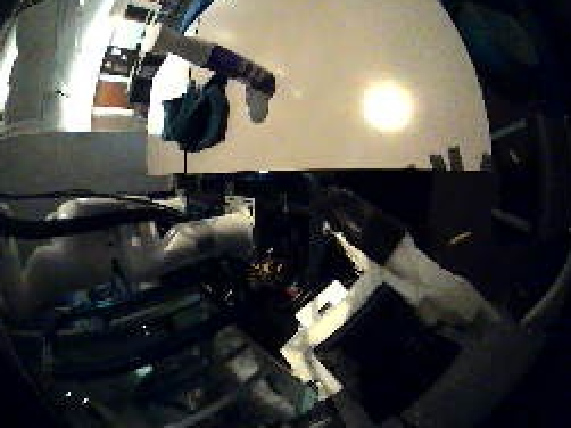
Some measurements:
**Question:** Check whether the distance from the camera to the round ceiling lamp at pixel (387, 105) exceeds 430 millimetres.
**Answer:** no

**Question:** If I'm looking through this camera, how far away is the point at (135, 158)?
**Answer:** 1598 millimetres

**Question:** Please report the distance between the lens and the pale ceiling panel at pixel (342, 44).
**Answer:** 206 millimetres

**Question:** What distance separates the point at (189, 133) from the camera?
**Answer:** 429 millimetres

